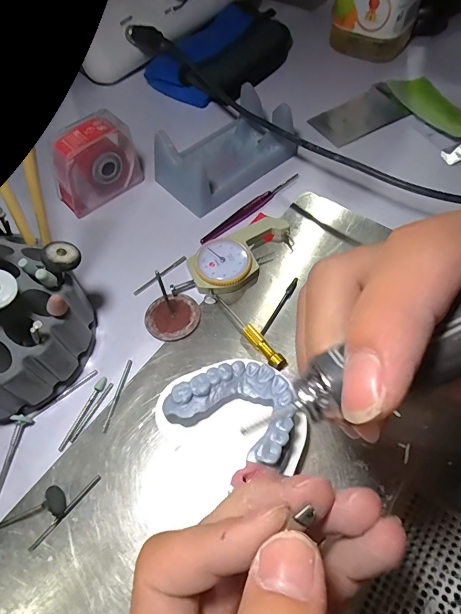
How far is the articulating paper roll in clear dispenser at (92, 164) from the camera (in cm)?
29.2
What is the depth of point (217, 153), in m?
0.29
